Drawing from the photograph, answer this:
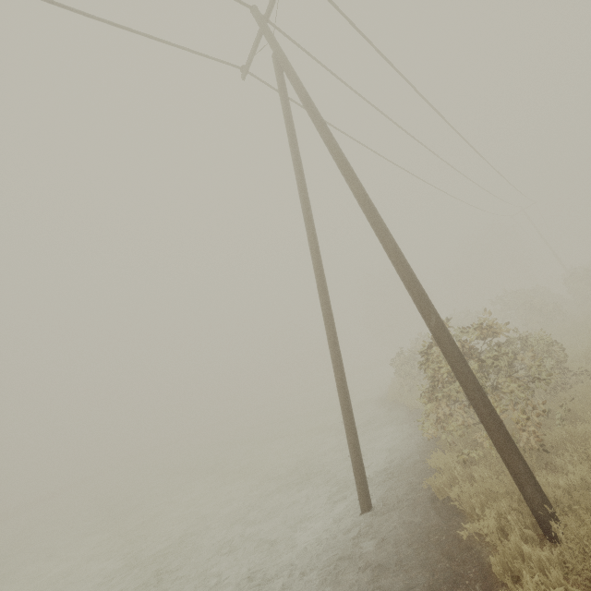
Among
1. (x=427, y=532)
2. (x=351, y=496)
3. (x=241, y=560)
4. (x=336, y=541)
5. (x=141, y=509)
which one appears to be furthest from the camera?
(x=141, y=509)

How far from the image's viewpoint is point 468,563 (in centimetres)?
429

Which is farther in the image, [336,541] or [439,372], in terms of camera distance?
[439,372]

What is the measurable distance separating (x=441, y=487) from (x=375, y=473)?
302cm

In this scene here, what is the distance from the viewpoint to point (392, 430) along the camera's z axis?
12.3 metres

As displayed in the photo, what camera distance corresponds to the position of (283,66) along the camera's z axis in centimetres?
711

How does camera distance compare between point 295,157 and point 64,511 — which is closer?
point 295,157

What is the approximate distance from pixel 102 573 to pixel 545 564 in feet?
41.7

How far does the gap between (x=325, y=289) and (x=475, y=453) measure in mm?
5020

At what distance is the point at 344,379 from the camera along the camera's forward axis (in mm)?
6941

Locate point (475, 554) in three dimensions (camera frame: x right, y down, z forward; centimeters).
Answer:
(268, 387, 441)

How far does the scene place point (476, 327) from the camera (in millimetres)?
7574

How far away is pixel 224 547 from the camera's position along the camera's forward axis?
8.13 metres

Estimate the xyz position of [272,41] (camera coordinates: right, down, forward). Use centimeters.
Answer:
(-56, -629, 730)

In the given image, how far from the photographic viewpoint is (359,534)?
20.1 feet

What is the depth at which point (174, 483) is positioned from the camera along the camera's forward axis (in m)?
21.4

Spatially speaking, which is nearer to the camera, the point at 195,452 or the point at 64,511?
the point at 64,511

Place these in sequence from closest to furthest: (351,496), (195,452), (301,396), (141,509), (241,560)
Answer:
(241,560)
(351,496)
(141,509)
(195,452)
(301,396)

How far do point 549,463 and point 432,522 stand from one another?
268 cm

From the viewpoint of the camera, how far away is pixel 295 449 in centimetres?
1633

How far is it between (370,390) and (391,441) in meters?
17.4

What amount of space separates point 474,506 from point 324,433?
1298 cm

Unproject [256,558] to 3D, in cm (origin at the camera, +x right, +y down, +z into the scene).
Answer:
(-91, 612, 689)
